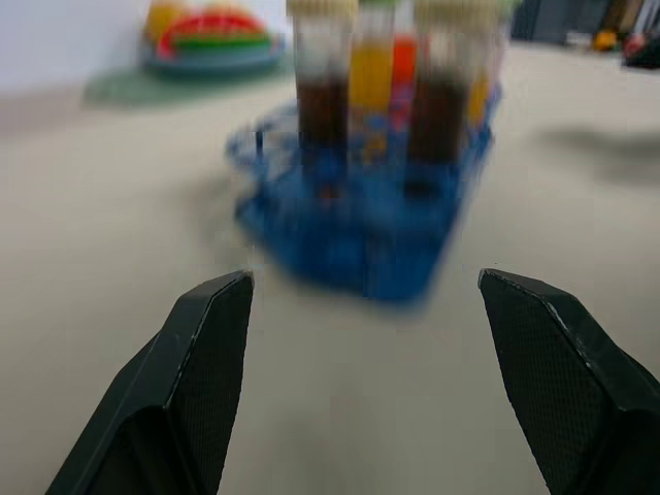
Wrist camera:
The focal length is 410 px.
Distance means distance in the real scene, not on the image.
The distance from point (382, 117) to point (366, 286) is 5.4 inches.
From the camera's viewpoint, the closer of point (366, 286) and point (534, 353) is point (534, 353).
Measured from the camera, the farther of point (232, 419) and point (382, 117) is point (382, 117).
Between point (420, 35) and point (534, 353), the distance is 6.1 inches.
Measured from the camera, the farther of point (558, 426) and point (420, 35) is point (420, 35).
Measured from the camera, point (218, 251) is 8.7 inches away.
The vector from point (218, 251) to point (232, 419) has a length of 5.8 inches.
